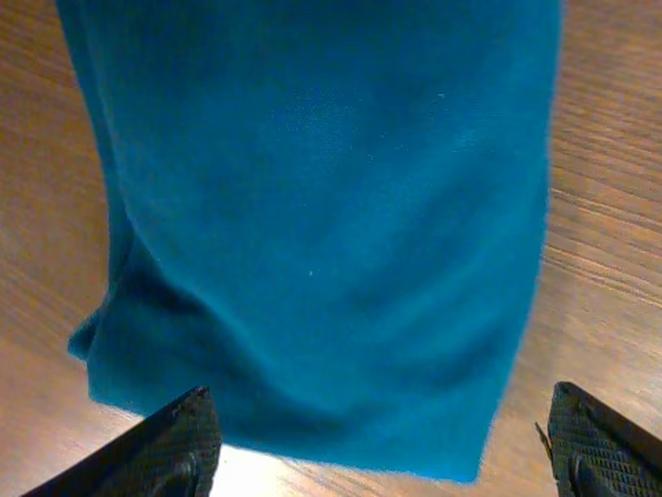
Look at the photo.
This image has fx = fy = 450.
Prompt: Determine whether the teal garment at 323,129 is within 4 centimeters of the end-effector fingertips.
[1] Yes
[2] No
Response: 2

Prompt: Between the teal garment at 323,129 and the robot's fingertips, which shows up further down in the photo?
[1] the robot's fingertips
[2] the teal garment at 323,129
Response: 1

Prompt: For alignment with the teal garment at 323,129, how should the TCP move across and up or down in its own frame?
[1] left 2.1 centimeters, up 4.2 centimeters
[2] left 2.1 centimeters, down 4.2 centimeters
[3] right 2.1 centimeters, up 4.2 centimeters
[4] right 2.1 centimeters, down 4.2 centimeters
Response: 1

